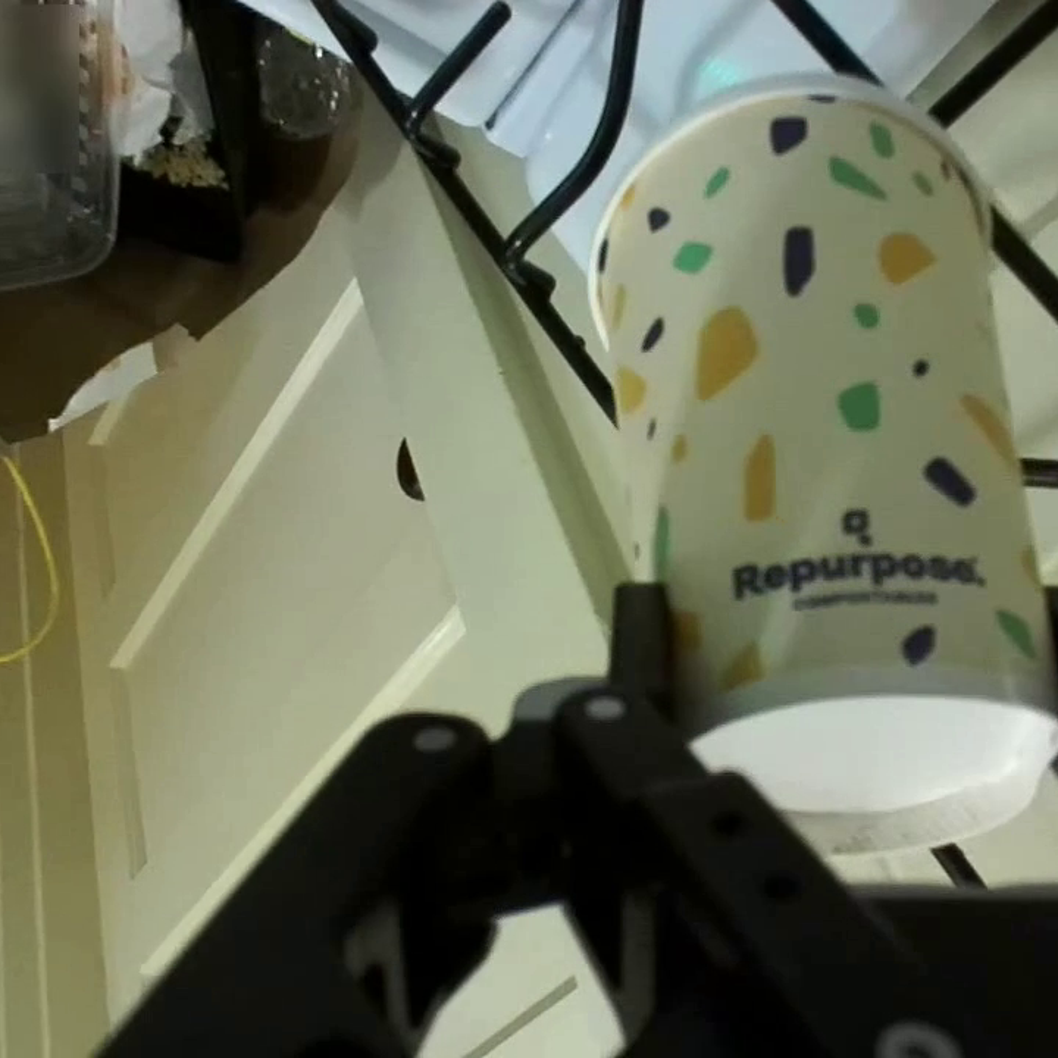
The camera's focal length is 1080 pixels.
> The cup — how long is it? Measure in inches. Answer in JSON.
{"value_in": 5.0}
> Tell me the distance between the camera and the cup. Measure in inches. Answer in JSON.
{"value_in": 6.1}
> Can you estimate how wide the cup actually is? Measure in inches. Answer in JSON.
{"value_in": 2.3}
